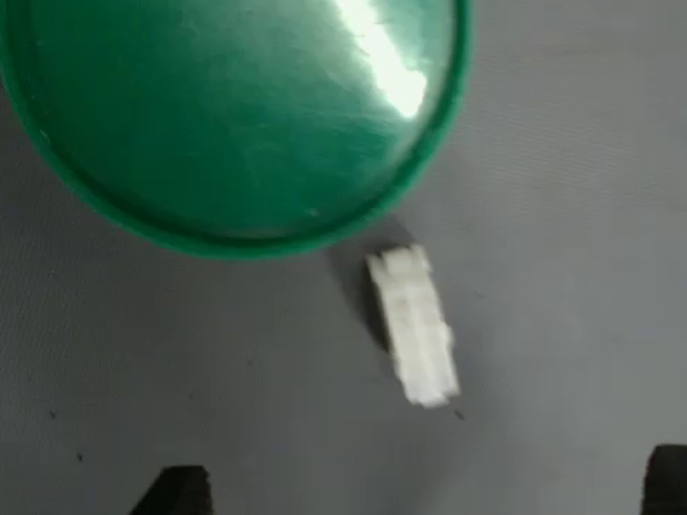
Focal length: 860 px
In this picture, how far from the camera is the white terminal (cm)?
17
